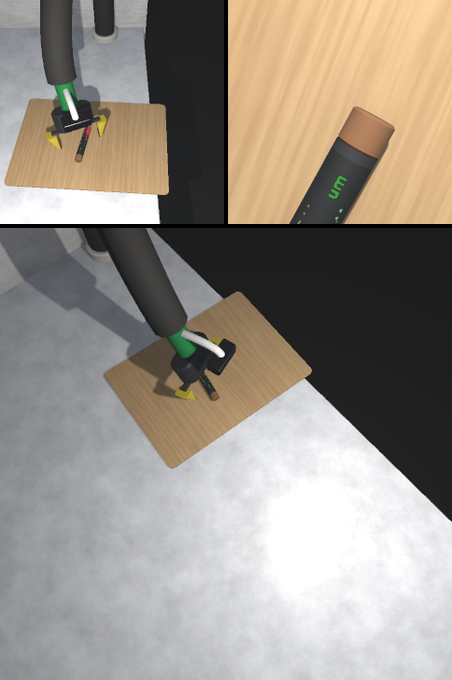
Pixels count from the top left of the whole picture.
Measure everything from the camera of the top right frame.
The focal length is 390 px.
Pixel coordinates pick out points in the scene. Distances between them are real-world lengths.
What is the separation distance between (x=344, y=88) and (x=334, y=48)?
0.017m

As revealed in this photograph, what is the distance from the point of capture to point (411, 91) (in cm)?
16.3

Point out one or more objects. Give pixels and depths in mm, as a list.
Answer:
- marker [331,194]: 148 mm

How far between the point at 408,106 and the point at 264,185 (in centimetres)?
7.1

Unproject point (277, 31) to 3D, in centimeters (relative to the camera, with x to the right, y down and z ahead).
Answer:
(-2.7, -3.4, 16.3)

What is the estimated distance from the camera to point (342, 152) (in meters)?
0.148

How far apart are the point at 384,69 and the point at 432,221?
67 mm

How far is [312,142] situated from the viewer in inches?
6.51

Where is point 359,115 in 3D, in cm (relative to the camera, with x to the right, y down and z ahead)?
(0.7, 0.2, 14.8)

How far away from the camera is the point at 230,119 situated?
166 millimetres

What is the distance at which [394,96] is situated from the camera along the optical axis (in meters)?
0.163

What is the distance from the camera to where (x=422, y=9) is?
161mm

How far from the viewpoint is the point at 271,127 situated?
166 mm

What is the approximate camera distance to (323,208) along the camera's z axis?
0.148m
